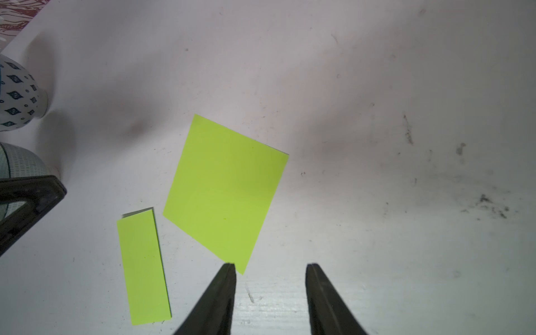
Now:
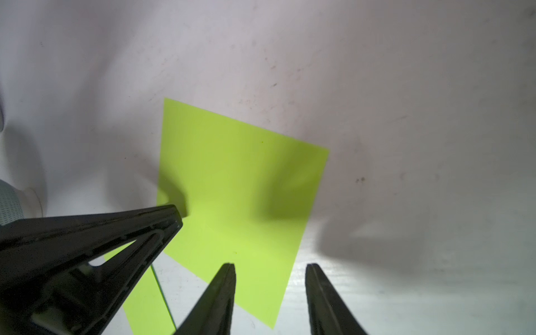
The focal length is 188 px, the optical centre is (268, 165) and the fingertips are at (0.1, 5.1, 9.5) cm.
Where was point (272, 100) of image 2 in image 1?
[261, 125]
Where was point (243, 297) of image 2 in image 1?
[221, 250]
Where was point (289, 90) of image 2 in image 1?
[271, 121]
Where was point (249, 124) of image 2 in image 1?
[246, 136]
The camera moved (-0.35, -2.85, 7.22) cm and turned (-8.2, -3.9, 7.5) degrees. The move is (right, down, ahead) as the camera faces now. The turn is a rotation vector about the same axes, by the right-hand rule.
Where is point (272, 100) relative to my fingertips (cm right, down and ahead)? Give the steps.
Match in image 1: (261, 125)
Lens distortion: small
With the camera's turn undone = (261, 125) rotated by (8.2, 3.9, -7.5) degrees = (267, 96)
Shift in x = 267 - 272 = -5 px, too small to triangulate
Depth: about 10.2 cm
Right of the camera: about 0.2 cm
Down from the camera: about -3.3 cm
From the fingertips = (right, down, depth) - fingertips = (0.2, -3.3, 10.2) - (0.1, 5.1, 9.5) = (0.1, -8.4, 0.7) cm
Between the fingers? no
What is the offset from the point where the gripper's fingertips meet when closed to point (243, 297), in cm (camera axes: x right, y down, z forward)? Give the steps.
Match in image 1: (221, 250)
Lens distortion: small
With the camera's turn undone = (221, 250) rotated by (8.2, 3.9, -7.5) degrees = (245, 223)
Shift in y = 223 - 297 = -74 px
Pixels from centre = 223 - 165 = 58 px
Depth = (focal length * move down - pixels from centre * move ahead) / shift = (188 * (-2.85) - 58 * 7.22) / (-74) = (-535.8 - 418.76) / (-74) = -954.56 / (-74) = 12.9 cm
Right of the camera: about -1.8 cm
Down from the camera: about 8.5 cm
From the fingertips = (right, down, depth) - fingertips = (-1.8, 8.5, 12.9) - (0.1, 5.1, 9.5) = (-1.9, 3.4, 3.4) cm
Between the fingers? no
